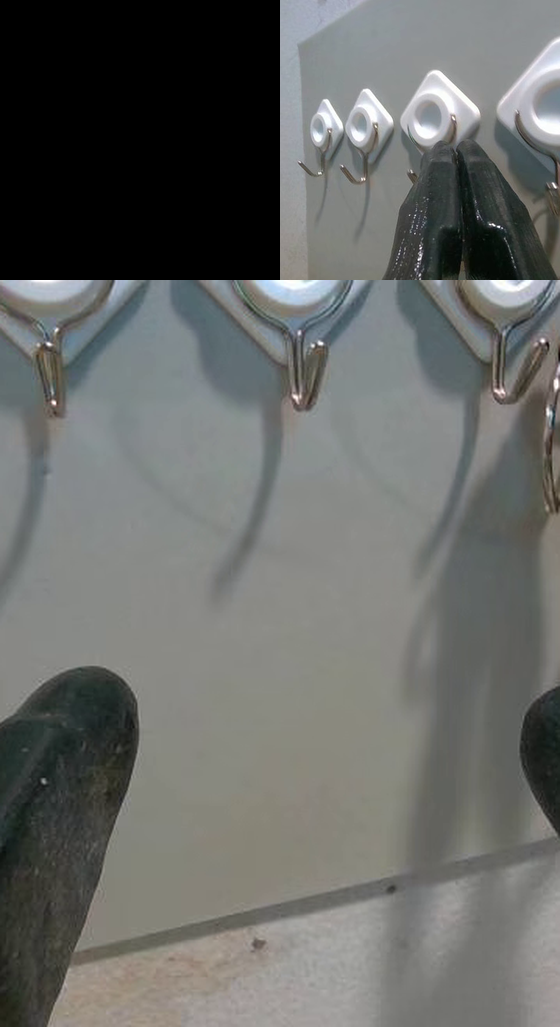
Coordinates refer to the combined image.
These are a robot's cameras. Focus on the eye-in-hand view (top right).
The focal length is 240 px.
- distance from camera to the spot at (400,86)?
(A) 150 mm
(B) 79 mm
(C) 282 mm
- A
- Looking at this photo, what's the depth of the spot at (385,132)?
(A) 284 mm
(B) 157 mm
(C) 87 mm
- B
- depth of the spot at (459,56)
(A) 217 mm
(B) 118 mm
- B
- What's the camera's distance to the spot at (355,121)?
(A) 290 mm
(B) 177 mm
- B
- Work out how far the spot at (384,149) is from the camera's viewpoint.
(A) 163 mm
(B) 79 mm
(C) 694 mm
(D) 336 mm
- A
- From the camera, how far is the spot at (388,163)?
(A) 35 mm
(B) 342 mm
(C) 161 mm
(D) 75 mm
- C
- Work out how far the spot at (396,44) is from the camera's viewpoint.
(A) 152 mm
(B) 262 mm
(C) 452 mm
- A
